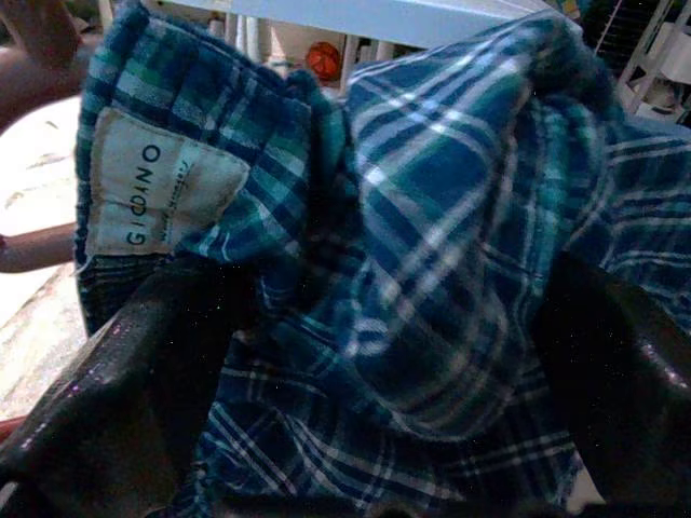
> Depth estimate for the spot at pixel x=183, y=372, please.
Maybe 6.8cm.
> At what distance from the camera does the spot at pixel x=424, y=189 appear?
7.1cm, roughly.
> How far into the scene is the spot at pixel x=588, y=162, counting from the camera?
It's 8.9cm away.
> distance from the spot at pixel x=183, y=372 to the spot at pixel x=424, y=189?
Just about 4.8cm.
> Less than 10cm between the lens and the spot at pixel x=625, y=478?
Yes
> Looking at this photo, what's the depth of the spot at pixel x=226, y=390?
I'd estimate 10.6cm.
